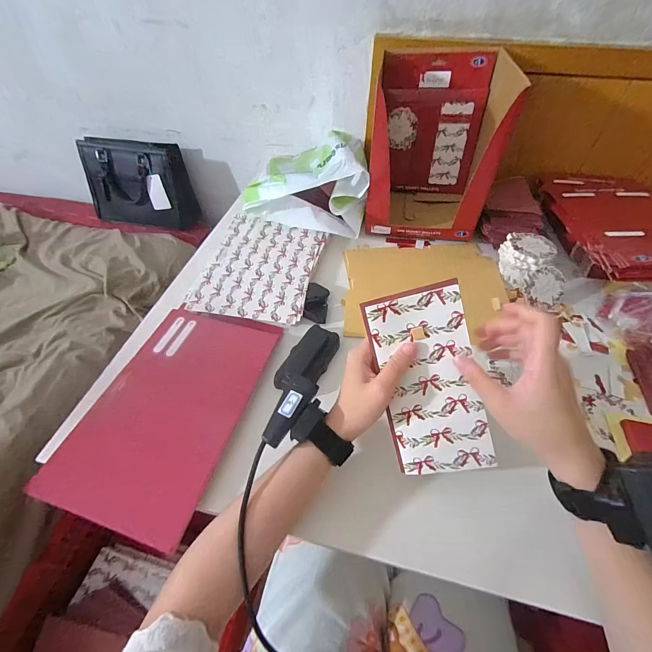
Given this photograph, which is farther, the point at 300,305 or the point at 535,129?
the point at 535,129

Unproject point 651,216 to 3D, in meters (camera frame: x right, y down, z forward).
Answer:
(0.560, -0.188, 0.544)

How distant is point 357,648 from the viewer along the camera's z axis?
1.158ft

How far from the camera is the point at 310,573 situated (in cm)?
37.1

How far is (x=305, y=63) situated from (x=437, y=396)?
726 mm

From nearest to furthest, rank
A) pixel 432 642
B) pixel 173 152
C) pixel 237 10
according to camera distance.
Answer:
pixel 432 642
pixel 237 10
pixel 173 152

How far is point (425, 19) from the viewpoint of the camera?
0.568 meters

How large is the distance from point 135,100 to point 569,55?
0.952m

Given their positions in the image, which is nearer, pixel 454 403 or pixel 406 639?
pixel 454 403

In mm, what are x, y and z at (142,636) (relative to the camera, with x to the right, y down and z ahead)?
(-137, 232, 236)

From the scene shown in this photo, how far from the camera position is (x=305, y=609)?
1.169 feet

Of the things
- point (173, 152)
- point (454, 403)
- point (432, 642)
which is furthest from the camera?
point (173, 152)

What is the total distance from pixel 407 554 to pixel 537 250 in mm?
473

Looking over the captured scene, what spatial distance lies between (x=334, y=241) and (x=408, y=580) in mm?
530

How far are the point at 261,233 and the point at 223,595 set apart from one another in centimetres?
52.1

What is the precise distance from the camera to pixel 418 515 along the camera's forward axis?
336 millimetres

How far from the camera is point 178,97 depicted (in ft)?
2.518

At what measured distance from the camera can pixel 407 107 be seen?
0.615 metres

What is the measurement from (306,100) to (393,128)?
0.216m

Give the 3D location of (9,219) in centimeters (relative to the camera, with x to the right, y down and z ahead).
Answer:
(-81.9, -27.6, 81.7)

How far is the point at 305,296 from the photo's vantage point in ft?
1.628

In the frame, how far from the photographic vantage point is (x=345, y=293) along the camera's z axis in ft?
1.698

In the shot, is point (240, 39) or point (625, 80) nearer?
point (625, 80)
